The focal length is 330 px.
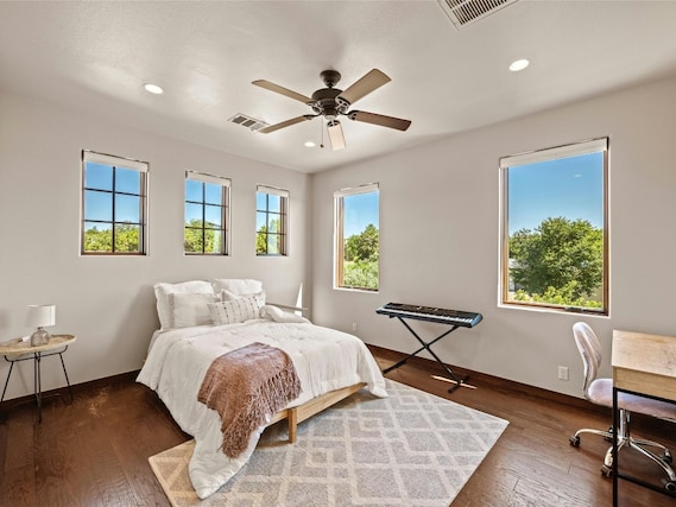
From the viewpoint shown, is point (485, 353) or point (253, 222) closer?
point (485, 353)

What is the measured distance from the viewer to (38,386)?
2858mm

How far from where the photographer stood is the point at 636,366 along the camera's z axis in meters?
1.68

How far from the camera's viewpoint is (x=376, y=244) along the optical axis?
469cm

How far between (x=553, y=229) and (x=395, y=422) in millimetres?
2326

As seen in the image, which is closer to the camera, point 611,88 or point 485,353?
point 611,88

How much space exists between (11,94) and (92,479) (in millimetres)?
3170

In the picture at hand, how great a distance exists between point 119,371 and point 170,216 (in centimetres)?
176

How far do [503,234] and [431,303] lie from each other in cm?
114

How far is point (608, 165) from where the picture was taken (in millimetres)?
2762

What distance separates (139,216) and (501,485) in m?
4.12

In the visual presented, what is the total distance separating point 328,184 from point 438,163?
6.32 ft

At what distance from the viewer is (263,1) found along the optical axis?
179 cm

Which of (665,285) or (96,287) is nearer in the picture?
(665,285)

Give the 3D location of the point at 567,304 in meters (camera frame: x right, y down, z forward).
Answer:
(2.17, 0.48, 3.03)

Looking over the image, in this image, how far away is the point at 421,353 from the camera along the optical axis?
4.04 meters

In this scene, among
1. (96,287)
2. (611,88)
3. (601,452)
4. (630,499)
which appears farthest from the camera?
(96,287)

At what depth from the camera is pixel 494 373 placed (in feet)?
11.1

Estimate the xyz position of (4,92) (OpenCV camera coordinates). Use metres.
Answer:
(-2.84, -1.38, 2.86)

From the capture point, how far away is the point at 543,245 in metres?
3.18

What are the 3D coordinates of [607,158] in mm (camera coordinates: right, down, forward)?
(2349, -827, 2788)

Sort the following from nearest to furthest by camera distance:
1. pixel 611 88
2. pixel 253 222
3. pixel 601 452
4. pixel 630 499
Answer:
pixel 630 499
pixel 601 452
pixel 611 88
pixel 253 222

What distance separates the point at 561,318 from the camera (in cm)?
297
